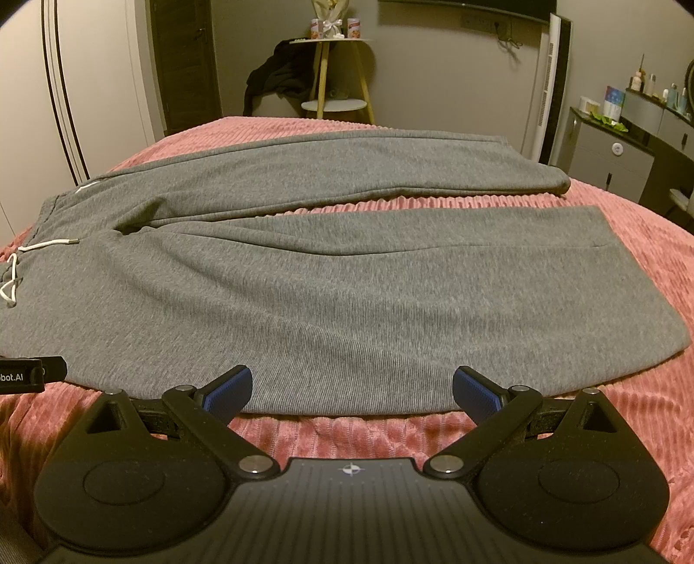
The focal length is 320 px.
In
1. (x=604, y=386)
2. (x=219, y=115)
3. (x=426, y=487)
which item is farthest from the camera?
(x=219, y=115)

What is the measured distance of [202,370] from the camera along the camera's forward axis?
0.203 meters

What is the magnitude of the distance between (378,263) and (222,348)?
150mm

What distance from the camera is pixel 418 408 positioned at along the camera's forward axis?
19.0 centimetres

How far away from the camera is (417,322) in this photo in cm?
23.6

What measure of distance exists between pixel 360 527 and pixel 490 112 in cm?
195.6

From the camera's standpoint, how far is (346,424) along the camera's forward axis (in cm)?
18.4

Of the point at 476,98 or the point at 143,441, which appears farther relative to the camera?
the point at 476,98

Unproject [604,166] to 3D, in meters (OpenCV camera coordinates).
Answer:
(1.086, -0.548, 0.989)

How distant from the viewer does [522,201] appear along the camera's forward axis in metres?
0.372

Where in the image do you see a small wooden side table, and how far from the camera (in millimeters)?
(338, 69), 1618 millimeters

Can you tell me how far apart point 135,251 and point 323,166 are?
0.867 feet

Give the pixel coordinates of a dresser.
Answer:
[616, 152]

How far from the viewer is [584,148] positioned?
100.1 cm

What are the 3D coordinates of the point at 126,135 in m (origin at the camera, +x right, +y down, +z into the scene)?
(-1.063, -0.732, 1.065)

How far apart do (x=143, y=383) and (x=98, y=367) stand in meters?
0.054

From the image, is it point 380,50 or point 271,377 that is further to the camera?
point 380,50

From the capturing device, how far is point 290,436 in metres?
0.181

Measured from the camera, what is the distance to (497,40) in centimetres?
118.4
